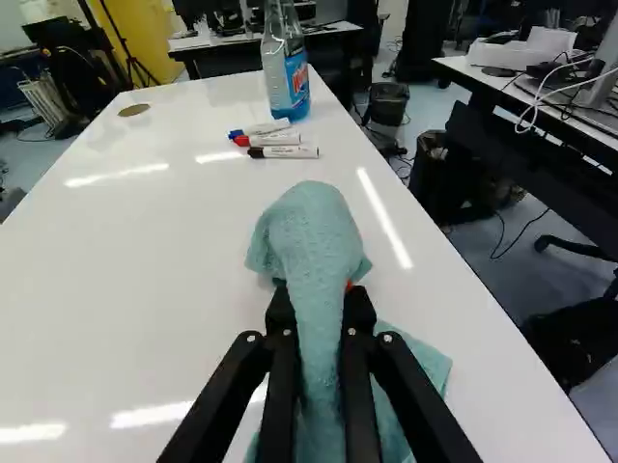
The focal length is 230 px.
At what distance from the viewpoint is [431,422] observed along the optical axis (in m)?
0.086

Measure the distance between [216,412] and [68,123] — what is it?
12.510ft

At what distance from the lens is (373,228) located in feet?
0.913

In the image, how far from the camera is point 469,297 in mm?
217

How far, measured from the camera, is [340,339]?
128 mm

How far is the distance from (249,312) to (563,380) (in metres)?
1.040

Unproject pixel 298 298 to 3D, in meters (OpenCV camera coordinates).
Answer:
(-0.012, 0.035, 0.140)

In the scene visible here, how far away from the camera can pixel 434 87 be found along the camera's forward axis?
2.720 meters

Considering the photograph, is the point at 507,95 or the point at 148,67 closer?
the point at 507,95

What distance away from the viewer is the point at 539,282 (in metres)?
1.059

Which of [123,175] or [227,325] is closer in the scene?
[227,325]

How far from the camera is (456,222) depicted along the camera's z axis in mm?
1307

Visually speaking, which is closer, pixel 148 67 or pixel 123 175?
pixel 123 175

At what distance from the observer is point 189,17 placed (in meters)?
1.350

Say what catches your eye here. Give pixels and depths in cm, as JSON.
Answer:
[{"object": "blue-capped marker", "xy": [264, 126], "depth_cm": 44.3}, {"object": "black-capped marker", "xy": [288, 150], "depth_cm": 38.1}]

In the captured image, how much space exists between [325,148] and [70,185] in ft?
1.381

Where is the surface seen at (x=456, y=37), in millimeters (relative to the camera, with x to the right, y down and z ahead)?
(2296, -3414, 3752)

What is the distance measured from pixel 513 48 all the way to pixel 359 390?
93.1 centimetres
